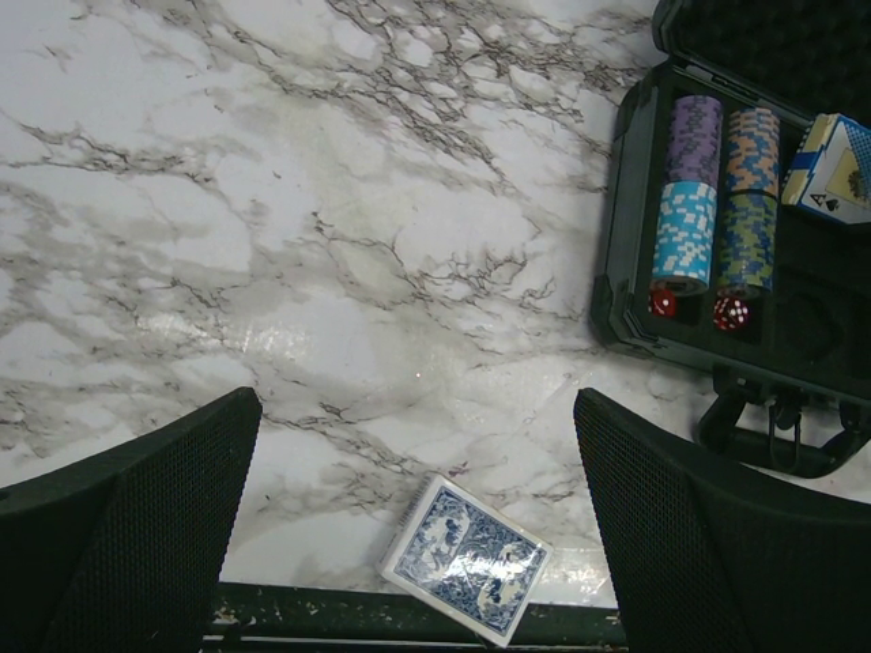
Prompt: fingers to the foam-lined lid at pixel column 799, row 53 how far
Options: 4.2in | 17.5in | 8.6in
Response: 17.5in

